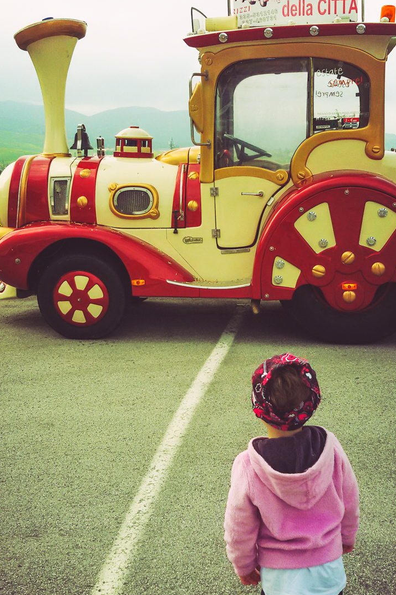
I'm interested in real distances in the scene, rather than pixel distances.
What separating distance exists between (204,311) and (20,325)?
1836 mm

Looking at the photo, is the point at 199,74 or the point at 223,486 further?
the point at 199,74

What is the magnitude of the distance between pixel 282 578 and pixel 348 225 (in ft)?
11.6

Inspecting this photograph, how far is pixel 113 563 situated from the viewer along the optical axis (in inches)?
95.2

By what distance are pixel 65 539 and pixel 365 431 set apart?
178cm

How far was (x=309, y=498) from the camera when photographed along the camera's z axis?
1.59m

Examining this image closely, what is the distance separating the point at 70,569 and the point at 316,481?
127cm

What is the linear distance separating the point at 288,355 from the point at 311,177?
139 inches

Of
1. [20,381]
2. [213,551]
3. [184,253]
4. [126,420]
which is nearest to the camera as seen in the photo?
[213,551]

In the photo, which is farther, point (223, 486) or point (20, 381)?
point (20, 381)

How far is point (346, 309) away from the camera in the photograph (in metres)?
4.93

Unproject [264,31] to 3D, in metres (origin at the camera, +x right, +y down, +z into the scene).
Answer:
(0.51, -2.05, 4.76)

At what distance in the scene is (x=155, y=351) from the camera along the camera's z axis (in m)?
5.02

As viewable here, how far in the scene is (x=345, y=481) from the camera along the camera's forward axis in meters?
1.68

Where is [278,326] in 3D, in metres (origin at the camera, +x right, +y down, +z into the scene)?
(0.74, 0.26, 5.67)

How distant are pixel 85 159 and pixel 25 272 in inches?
44.6

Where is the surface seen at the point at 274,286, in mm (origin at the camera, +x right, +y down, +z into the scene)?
(610, -89, 4938)

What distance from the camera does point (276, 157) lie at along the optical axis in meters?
4.99

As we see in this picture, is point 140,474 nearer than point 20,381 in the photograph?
Yes

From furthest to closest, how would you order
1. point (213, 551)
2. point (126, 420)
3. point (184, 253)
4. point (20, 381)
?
1. point (184, 253)
2. point (20, 381)
3. point (126, 420)
4. point (213, 551)

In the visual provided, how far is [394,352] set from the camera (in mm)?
4884

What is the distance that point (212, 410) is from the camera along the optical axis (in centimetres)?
384

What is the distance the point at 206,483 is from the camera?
2.99 meters
